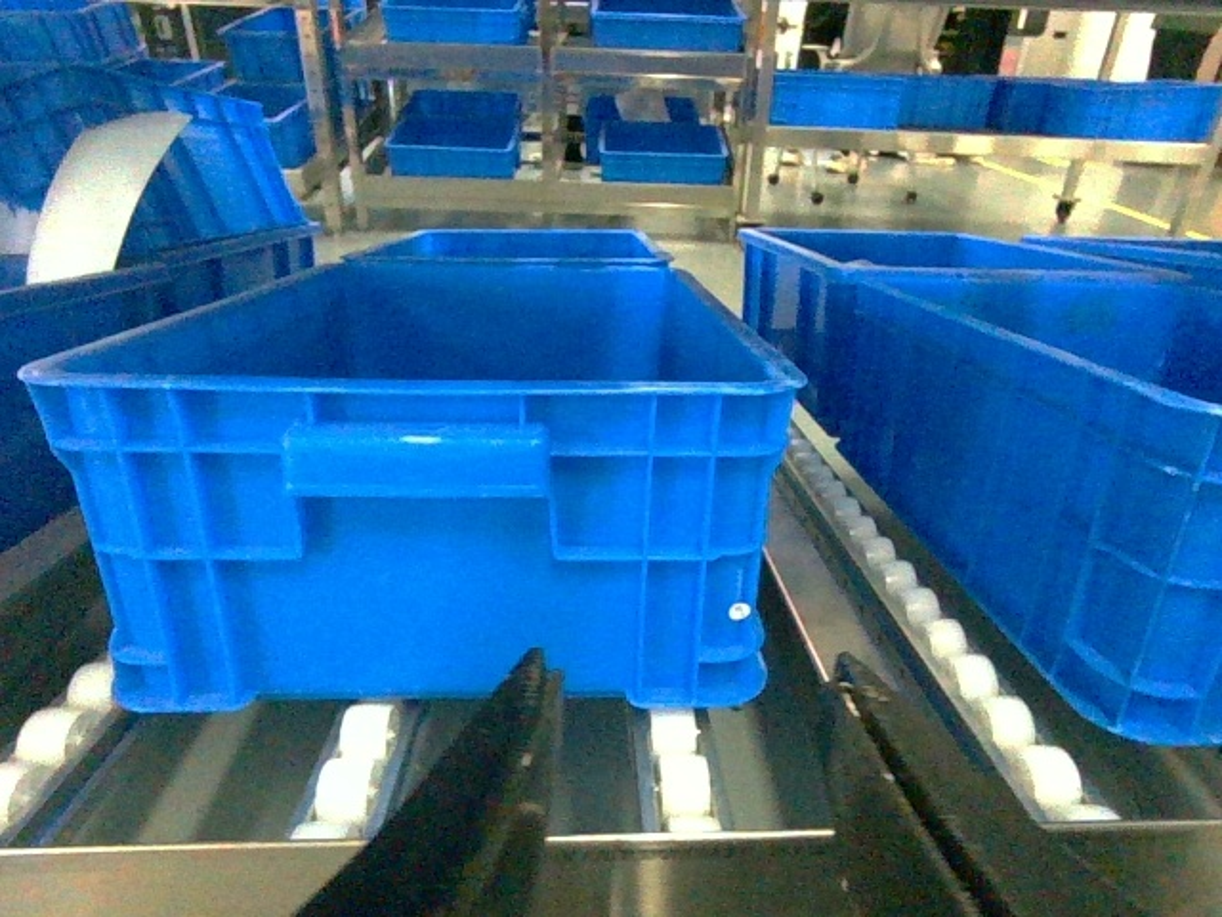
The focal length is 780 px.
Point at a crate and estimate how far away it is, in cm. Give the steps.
Location: (411, 497)
Edge pixels: (78, 487), (769, 482)
Span in pixels = sqrt((769 - 78)^2 + (487 - 482)^2) = 691 px
Physical span: about 29.1 cm
Distance from the camera = focal length * physical span / span in pixels = 780 * 29.1 / 691 = 32.8 cm
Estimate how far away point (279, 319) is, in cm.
54.6
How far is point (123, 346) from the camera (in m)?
0.358
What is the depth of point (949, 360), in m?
0.505
